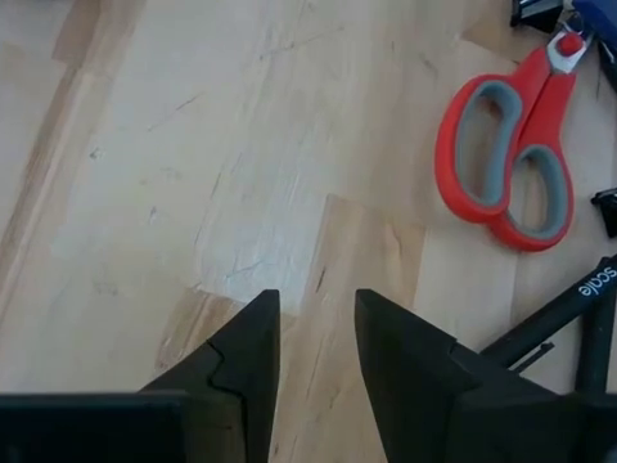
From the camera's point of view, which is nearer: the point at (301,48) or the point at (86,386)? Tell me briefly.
Looks like the point at (86,386).

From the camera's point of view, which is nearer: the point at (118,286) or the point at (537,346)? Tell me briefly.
Looks like the point at (118,286).

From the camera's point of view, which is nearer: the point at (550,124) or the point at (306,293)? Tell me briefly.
Looks like the point at (306,293).

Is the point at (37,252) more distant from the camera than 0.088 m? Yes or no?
Yes.

